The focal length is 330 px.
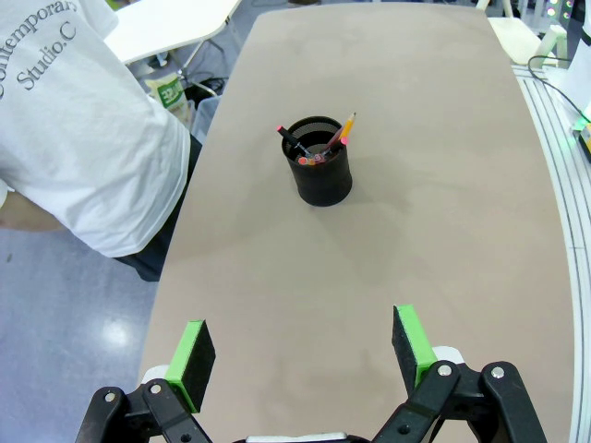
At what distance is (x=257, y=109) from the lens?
602 millimetres

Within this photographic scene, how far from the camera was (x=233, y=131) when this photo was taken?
589 millimetres

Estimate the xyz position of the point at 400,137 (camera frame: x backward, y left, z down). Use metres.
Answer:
(-0.506, -0.164, -0.145)

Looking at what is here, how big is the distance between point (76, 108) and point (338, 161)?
43.0 cm

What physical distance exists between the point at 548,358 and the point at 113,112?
0.765m

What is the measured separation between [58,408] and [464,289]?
2.131m

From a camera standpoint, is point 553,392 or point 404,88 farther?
point 404,88

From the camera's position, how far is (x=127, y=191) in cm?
57.2

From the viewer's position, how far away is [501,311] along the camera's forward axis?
361 mm

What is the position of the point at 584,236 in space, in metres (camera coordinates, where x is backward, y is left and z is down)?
(-0.485, -0.565, 0.016)

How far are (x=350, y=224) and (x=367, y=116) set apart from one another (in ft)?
0.673

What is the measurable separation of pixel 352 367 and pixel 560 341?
0.921 feet

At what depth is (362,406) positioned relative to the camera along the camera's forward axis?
0.353 meters

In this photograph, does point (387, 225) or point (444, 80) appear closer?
point (387, 225)

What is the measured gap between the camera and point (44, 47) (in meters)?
0.355

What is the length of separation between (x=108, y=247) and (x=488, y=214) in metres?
0.703

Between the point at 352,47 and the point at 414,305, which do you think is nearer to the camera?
the point at 414,305

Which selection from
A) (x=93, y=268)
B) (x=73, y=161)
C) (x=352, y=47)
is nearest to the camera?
(x=73, y=161)

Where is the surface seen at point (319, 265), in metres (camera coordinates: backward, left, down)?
(-0.445, -0.028, 0.049)

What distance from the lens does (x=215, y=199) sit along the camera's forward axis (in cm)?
52.9

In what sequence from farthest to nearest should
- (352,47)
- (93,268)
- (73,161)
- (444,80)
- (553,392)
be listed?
(93,268) > (352,47) > (444,80) > (73,161) > (553,392)

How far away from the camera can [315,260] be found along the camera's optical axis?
448 millimetres

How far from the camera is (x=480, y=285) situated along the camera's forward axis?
0.382m
